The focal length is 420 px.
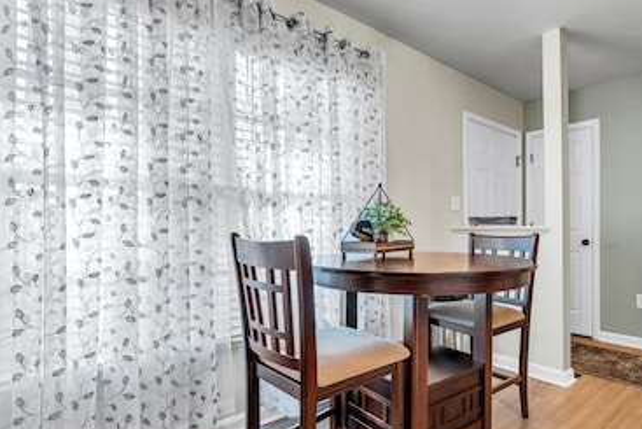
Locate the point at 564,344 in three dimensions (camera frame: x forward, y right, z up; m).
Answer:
(2.58, 1.66, -0.88)

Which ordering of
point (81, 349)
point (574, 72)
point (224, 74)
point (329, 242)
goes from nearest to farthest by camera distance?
point (81, 349), point (224, 74), point (329, 242), point (574, 72)

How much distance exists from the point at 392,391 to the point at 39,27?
1833 millimetres

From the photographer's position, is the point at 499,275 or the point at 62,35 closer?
the point at 499,275

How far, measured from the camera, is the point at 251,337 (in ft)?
4.96

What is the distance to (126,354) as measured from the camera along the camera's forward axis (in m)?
1.84

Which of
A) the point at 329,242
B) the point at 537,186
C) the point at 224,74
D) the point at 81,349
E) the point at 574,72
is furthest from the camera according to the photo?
the point at 537,186

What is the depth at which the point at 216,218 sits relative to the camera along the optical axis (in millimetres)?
2104

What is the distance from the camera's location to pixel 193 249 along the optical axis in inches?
79.1

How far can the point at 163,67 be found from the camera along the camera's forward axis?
1974mm

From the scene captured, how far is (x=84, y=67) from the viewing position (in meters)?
1.82

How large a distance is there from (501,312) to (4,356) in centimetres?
211

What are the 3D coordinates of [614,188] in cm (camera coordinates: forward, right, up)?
(348, 271, 24)

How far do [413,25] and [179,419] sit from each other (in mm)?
2691

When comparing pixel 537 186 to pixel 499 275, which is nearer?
pixel 499 275

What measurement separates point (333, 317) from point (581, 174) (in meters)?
2.92

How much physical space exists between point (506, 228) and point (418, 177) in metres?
0.75

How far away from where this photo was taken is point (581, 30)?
2.73 meters

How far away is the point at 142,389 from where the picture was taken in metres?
1.88

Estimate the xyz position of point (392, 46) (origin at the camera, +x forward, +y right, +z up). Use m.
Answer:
(3.07, 0.55, 1.21)

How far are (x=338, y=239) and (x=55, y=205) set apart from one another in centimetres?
140

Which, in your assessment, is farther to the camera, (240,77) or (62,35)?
(240,77)

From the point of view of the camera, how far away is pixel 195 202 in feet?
6.63
